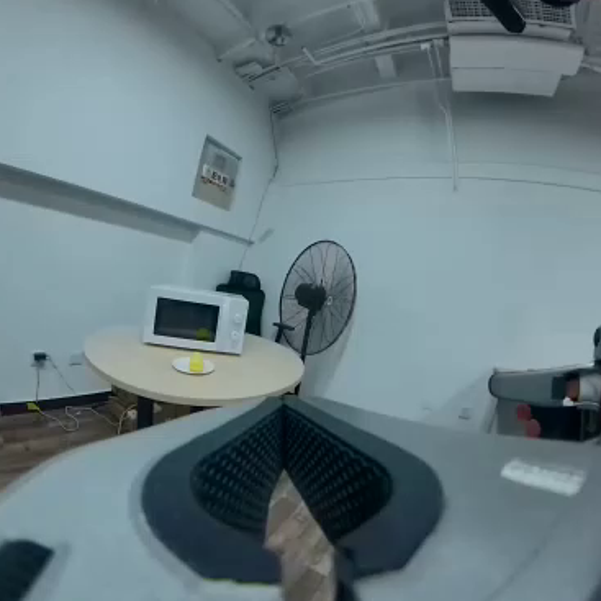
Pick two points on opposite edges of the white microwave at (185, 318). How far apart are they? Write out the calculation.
Actual size ≈ 43.4 cm
Opposite edges: (145, 313), (244, 326)
Size in pixels = √((244 − 145)² + (326 − 313)²) = 100 px
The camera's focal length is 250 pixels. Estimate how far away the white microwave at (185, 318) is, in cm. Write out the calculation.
Distance from the camera = focal length × actual size ÷ size in pixels = 250 × 43.4 ÷ 100 = 108.5 cm
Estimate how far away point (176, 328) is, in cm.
101.9
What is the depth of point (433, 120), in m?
1.697
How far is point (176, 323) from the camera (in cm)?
101.9
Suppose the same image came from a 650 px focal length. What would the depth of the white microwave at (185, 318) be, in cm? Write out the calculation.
Distance from the camera = focal length × actual size ÷ size in pixels = 650 × 43.4 ÷ 100 = 282.1 cm
